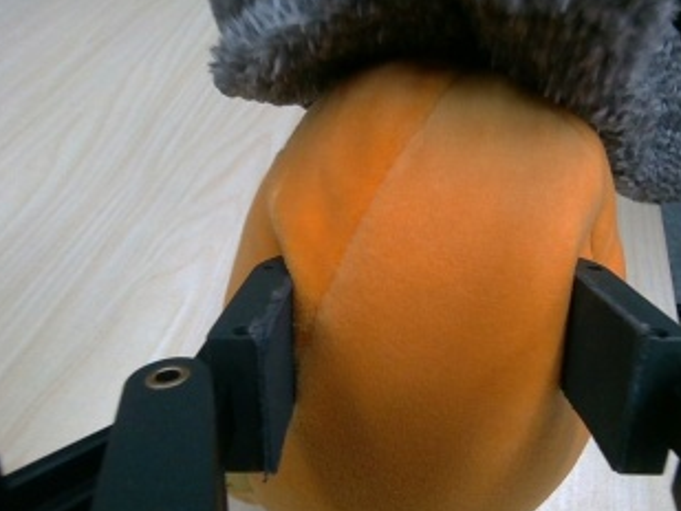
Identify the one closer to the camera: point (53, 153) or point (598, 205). point (598, 205)
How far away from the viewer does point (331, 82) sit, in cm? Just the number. 9.4
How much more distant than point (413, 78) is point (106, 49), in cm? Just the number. 31.5
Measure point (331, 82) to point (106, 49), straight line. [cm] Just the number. 38.1
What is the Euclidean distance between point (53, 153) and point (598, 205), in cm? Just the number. 33.3
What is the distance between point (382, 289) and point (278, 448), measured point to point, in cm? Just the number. 3.0
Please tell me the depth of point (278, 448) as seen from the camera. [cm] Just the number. 7.7
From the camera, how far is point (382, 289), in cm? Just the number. 7.9
